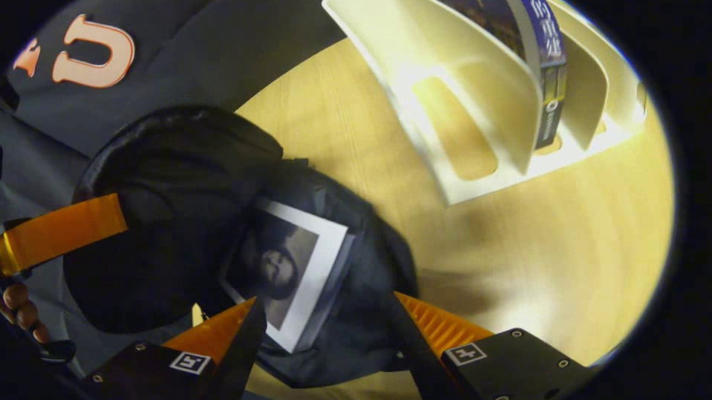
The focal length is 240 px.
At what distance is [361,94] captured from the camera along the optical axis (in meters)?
0.345

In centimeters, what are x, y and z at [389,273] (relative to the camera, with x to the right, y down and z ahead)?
(3.1, 7.3, 20.1)

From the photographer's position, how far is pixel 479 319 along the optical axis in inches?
6.26

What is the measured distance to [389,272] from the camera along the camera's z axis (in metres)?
0.201

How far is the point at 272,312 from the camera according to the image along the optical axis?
21.9cm

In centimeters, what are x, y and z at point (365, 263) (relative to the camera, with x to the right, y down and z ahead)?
(1.0, 6.5, 21.0)

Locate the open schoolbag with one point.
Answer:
[174,176]

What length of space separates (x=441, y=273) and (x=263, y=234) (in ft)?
0.647

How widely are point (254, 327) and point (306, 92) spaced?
46.8cm

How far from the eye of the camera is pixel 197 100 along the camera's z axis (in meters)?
0.505

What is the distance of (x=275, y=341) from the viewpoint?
0.212 m

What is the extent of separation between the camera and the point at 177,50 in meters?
0.319

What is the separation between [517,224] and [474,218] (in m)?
0.043

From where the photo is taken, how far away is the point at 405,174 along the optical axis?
0.826ft

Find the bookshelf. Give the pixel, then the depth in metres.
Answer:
(456, 80), 0.257 metres

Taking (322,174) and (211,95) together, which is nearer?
(322,174)

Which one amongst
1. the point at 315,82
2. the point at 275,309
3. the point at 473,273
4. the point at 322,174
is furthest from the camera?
the point at 315,82

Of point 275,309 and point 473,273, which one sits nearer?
point 473,273

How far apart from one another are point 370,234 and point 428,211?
0.200 feet
